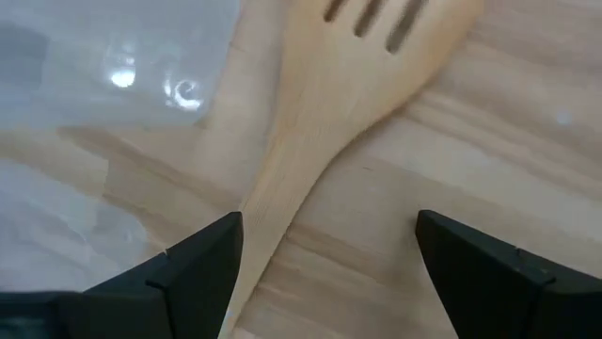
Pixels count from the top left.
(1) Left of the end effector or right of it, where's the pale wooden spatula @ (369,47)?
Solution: right
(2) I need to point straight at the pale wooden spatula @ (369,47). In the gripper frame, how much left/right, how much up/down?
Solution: 11 millimeters to the right; 59 millimeters up
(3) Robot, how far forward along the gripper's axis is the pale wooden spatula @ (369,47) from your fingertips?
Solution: 15 millimeters
